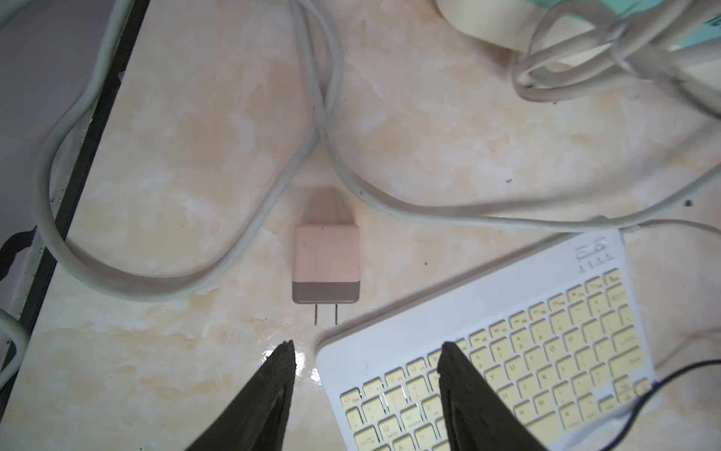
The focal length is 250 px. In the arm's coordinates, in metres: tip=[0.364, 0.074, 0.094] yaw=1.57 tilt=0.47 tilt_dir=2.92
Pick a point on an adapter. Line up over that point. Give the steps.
Adapter: at (326, 265)
Where the gripper would land: (353, 308)
Error right in the image ≈ -0.016 m
Error up in the image ≈ 0.025 m
Image right, in the arm's axes = (cos(yaw), sin(yaw)) = (cos(1.57), sin(1.57)) = (0.001, 1.000)
Image up, in the arm's axes = (-sin(yaw), cos(yaw)) = (-1.000, 0.001)
Move = error right × image right + error up × image up = -0.016 × (0.001, 1.000) + 0.025 × (-1.000, 0.001) = (-0.025, -0.016) m
New position = tip + move = (0.364, 0.074) + (-0.025, -0.016) = (0.339, 0.058) m
Distance to move = √((-0.025)² + (-0.016)²) = 0.030 m
Lined up to begin with (within 0.02 m)? 0.030 ≥ 0.02, so no
